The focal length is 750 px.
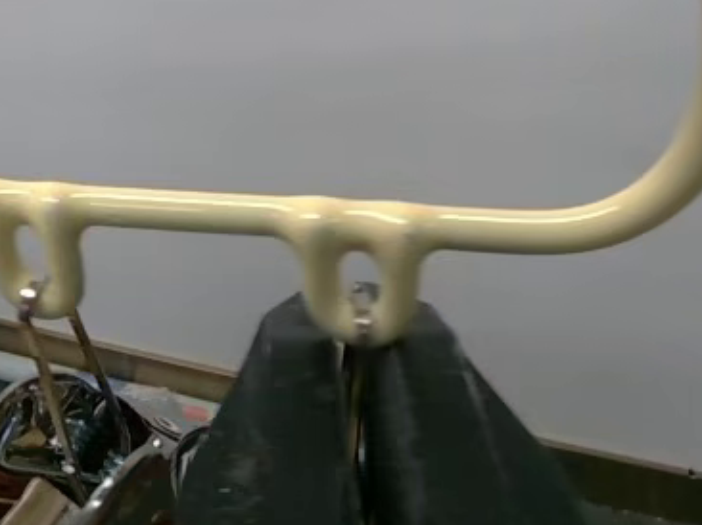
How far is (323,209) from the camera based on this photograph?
0.267 feet

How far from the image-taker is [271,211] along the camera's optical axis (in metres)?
0.08

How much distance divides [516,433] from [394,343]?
0.02m

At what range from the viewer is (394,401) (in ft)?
0.25

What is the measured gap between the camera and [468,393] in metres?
0.08

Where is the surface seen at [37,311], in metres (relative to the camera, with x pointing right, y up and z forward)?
(-0.041, -0.006, 0.094)

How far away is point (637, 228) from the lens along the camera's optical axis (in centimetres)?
8.1

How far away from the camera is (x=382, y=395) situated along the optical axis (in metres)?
0.08

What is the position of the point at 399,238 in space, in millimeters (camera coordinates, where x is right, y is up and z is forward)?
(5, 3, 82)

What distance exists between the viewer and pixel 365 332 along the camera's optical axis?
0.08 m

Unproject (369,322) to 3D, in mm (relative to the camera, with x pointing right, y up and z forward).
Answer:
(2, -7, 84)

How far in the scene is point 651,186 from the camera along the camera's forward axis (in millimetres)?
81

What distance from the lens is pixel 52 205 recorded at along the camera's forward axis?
86 mm
